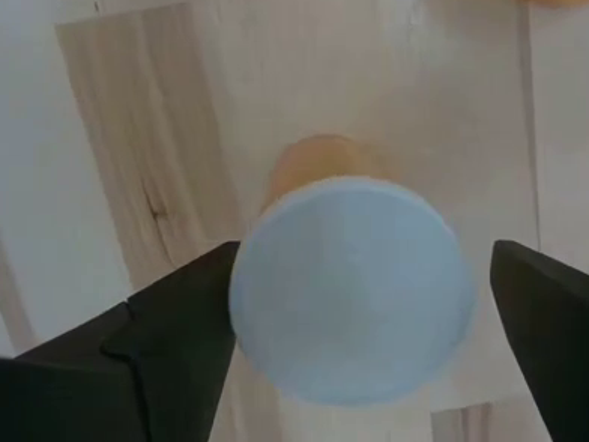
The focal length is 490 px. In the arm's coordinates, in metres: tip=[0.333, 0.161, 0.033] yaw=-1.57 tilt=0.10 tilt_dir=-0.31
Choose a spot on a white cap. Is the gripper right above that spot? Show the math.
White cap: at (350, 289)
Spot straight below the gripper: (371, 258)
Offset right in the picture ≈ -0.007 m
Offset up in the picture ≈ 0.005 m (as if seen from straight overhead; perspective puts the point's pixel below the landing spot)
Picture right, in the arm's axes = (cos(yaw), sin(yaw)) = (cos(-1.57), sin(-1.57)) = (0.001, -1.000)
Picture up, in the arm's axes = (-sin(yaw), cos(yaw)) = (1.000, 0.001)
Move = offset right × picture right + offset up × picture up = -0.007 × (0.001, -1.000) + 0.005 × (1.000, 0.001) = (0.005, 0.007) m
New position = tip + move = (0.333, 0.161) + (0.005, 0.007) = (0.338, 0.168) m
Length of the move = √(0.005² + 0.007²) = 0.009 m
Lined up (within 0.02 m)? 0.009 < 0.02, so yes
